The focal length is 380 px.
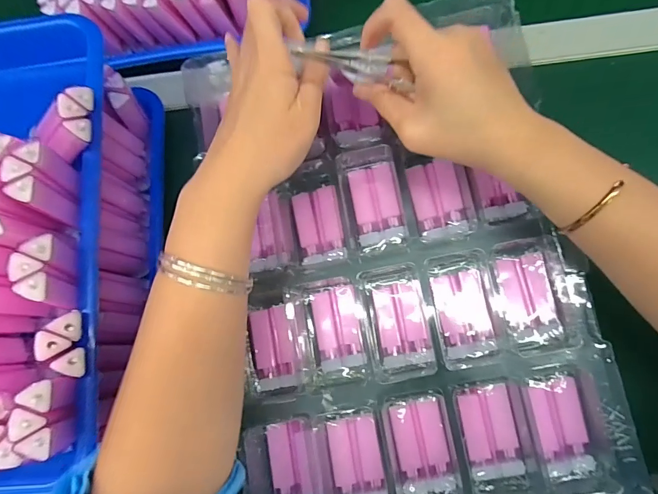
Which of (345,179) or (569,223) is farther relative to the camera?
(345,179)

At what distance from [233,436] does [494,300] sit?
0.716ft

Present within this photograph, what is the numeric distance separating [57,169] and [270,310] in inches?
6.75

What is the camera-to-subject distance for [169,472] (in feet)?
0.742

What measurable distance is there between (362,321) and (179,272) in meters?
0.146

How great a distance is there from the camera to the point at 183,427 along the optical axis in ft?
0.773

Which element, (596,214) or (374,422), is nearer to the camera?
(596,214)

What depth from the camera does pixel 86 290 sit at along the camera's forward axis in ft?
0.864

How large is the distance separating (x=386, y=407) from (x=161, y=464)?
0.519 feet

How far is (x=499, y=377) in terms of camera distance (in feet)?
0.909

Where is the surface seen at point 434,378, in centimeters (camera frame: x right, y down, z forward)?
(8.5, 10.5, 28.8)

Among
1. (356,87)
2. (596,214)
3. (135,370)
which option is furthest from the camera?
(356,87)

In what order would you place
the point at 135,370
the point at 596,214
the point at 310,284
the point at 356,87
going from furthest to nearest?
the point at 310,284 > the point at 356,87 > the point at 135,370 > the point at 596,214

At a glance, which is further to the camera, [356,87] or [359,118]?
[359,118]

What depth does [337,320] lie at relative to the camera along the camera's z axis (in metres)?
0.317

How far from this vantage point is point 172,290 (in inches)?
9.44

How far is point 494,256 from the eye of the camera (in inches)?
11.63

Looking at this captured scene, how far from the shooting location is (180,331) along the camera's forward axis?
0.240 metres

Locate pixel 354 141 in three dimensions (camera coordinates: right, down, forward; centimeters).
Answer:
(2.5, -9.4, 34.6)

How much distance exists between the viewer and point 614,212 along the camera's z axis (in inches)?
8.37

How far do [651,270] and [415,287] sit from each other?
0.161 m

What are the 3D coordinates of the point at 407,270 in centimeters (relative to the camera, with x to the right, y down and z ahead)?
(6.7, 2.0, 30.9)

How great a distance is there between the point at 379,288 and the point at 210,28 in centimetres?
29.4
